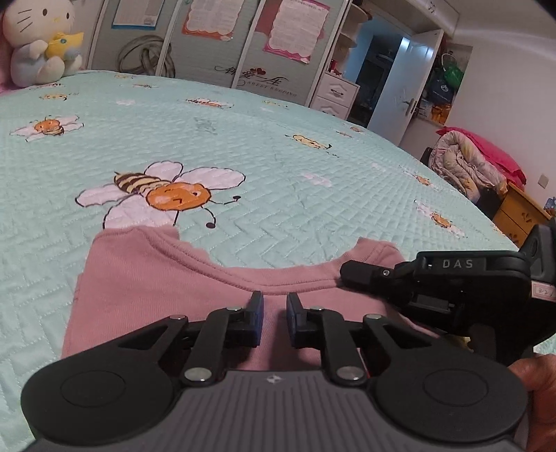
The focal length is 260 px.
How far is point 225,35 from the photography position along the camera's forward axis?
1677 millimetres

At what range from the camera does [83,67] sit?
1420 mm

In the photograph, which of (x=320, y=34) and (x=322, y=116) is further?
(x=320, y=34)

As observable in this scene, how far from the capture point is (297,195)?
0.329 m

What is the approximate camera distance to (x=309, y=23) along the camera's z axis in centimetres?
168.3

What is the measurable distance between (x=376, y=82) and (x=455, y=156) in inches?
141.54

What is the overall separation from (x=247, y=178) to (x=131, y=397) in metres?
0.299

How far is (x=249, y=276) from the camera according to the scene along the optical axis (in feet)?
0.589

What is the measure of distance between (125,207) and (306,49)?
2.342 meters

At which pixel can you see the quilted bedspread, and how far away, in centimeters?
[312,194], 35.0 centimeters

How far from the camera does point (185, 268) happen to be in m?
0.165

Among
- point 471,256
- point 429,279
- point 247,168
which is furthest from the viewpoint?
point 247,168

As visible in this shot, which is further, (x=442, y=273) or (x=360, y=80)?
(x=360, y=80)

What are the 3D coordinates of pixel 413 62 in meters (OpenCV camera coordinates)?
(1.649, -2.044, 2.221)

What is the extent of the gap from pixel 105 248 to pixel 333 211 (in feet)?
0.867

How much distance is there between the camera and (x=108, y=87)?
2.060ft

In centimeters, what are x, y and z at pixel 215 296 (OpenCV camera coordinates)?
(-3.6, 3.8, 15.6)

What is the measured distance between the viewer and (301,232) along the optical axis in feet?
0.856
